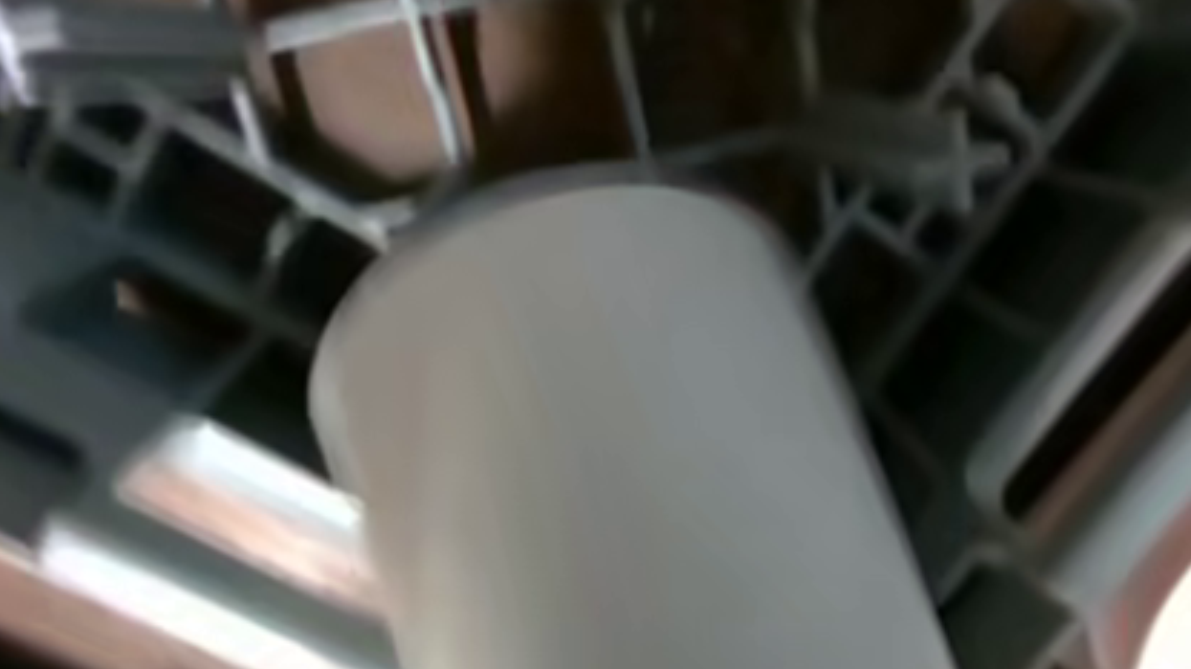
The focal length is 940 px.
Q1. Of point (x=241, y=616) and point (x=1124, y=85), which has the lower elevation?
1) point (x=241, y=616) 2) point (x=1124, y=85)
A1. 2

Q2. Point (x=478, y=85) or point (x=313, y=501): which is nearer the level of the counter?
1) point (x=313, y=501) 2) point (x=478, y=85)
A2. 2

